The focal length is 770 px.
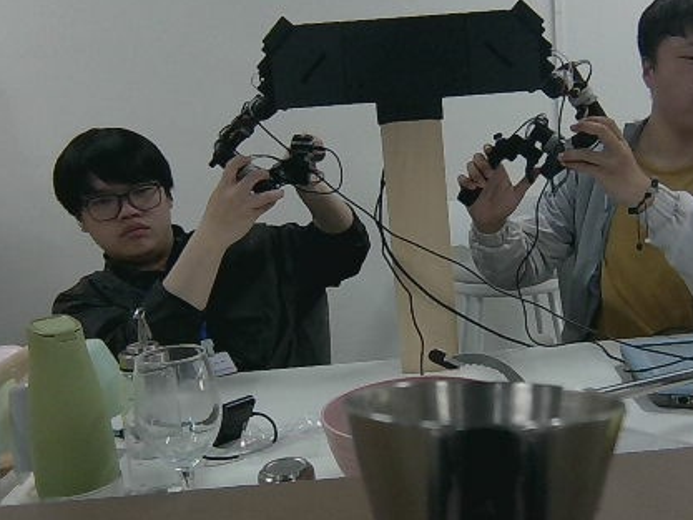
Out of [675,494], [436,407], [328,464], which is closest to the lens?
[436,407]

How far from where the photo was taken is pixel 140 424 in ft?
2.333

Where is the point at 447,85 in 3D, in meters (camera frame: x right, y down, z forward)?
(0.151, -0.259, 1.149)

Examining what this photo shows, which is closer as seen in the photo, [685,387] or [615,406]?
[615,406]

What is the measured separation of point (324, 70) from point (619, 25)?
1.575 m

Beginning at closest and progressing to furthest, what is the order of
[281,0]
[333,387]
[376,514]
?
1. [376,514]
2. [333,387]
3. [281,0]

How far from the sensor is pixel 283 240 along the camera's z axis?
151.3 centimetres

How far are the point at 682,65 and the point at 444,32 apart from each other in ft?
1.391

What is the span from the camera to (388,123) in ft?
3.826

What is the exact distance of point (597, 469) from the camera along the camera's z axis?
12.6 centimetres

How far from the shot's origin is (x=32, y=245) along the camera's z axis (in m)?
2.508

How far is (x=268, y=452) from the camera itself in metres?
0.938

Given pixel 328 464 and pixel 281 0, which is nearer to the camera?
pixel 328 464

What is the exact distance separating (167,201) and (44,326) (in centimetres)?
78.7

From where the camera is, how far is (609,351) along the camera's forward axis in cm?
120.7

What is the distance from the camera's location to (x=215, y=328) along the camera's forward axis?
1.424m

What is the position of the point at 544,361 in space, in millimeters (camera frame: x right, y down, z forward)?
(310, 159, 1188)

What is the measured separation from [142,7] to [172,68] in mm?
195

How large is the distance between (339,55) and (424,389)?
3.369 feet

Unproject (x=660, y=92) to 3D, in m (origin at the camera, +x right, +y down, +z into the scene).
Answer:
(0.542, -0.291, 1.303)

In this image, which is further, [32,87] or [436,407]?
[32,87]

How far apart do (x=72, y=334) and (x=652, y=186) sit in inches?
33.85

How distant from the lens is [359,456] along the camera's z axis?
0.449ft
